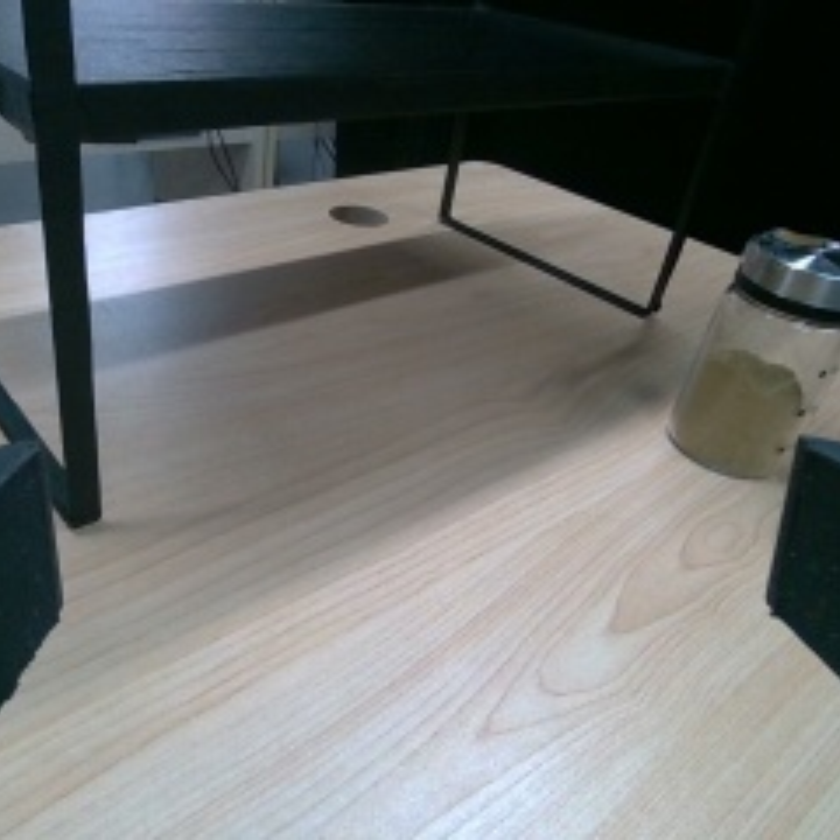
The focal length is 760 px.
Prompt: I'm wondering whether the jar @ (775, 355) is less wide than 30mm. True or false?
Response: False

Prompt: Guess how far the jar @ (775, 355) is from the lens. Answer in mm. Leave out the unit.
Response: 422

